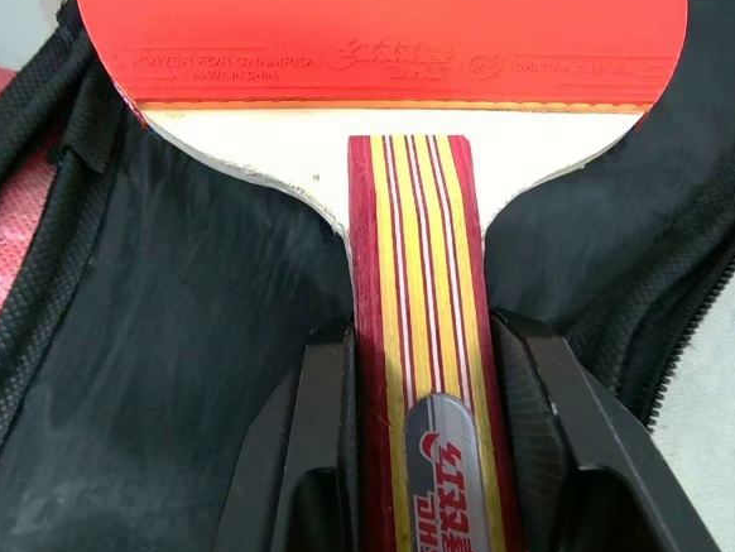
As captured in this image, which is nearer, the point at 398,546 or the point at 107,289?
the point at 398,546

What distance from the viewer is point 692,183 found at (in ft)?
0.418

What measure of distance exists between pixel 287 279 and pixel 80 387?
47mm

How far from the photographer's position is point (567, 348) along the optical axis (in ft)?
0.249

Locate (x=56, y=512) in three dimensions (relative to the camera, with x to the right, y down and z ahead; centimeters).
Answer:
(-5.8, 4.4, 9.2)

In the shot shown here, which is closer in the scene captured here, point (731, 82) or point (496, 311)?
point (496, 311)

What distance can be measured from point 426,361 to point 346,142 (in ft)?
0.166

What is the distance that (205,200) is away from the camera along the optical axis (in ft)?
0.386

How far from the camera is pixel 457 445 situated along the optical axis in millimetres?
76

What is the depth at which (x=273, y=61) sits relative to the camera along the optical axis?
108 mm

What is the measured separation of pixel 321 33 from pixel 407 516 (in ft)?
0.321

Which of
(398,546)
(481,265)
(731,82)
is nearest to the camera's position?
(398,546)

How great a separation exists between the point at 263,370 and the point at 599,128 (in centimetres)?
9.2

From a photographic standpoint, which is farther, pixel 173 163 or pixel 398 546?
pixel 173 163

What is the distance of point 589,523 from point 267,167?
8.3cm

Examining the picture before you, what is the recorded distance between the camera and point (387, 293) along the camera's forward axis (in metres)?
0.087

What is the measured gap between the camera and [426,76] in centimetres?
11.2

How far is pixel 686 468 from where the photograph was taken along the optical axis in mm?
103

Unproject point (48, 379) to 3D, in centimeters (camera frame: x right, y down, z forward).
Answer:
(-6.4, 2.1, 9.9)

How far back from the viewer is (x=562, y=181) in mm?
127

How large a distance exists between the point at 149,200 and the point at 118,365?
3.9cm

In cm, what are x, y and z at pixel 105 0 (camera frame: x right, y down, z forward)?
(-5.6, -5.9, 10.7)

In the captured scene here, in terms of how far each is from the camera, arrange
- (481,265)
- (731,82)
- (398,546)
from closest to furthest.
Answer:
1. (398,546)
2. (481,265)
3. (731,82)
